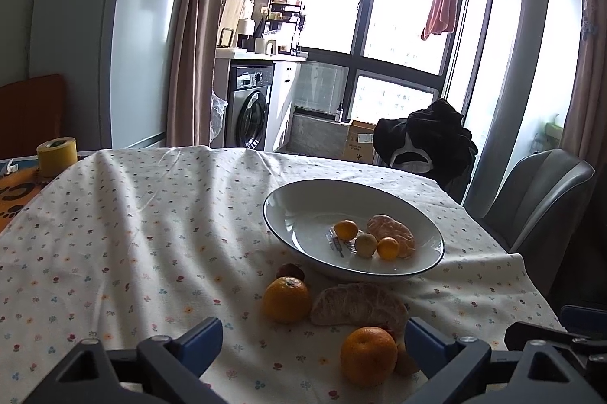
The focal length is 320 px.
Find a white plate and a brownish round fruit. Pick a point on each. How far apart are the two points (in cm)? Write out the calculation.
White plate: pixel (300, 211), depth ≈ 39.6 cm
Brownish round fruit: pixel (288, 269), depth ≈ 29.0 cm
Difference in the image plane ≈ 6.4 cm
Depth difference = 39.6 - 29.0 = 10.6 cm
Straight-line distance = sqrt(difference in the image plane^2 + depth difference^2) = sqrt(6.4^2 + 10.6^2) = 12.4 cm
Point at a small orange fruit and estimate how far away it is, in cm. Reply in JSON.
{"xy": [367, 351], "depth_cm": 21.2}
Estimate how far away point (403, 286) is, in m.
0.327
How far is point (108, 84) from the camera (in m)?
0.766
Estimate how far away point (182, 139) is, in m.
1.227
